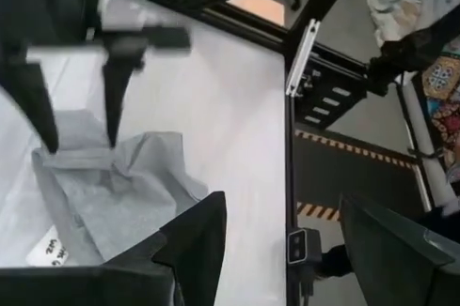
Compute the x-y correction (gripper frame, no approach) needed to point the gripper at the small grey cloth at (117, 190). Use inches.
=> It's 7 in left and 5 in down in the gripper's frame.
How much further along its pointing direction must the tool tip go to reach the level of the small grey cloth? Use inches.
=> 10 in in the pointing direction.
